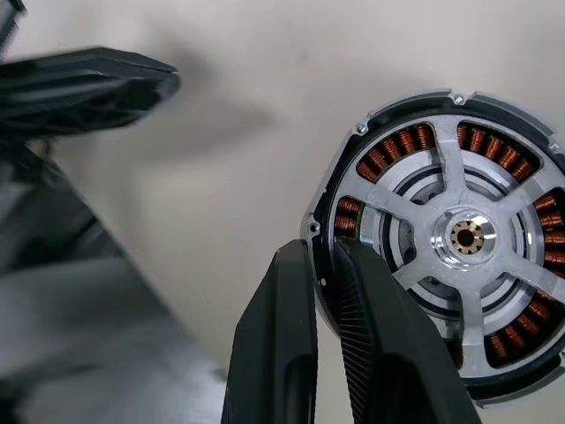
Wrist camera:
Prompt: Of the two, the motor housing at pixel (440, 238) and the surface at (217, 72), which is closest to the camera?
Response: The motor housing at pixel (440, 238)

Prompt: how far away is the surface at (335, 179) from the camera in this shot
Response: Around 10.0 centimeters

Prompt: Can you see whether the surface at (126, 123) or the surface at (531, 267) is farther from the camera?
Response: The surface at (126, 123)

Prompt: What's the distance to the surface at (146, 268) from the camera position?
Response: Around 17.6 centimeters

